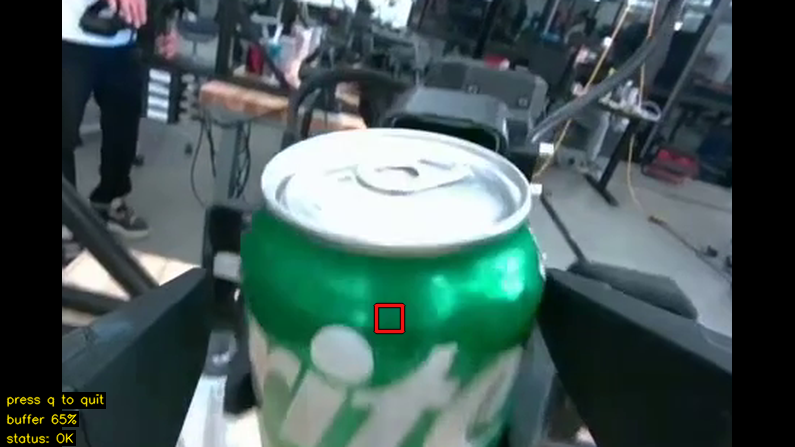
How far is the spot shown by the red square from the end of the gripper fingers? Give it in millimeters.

30 mm

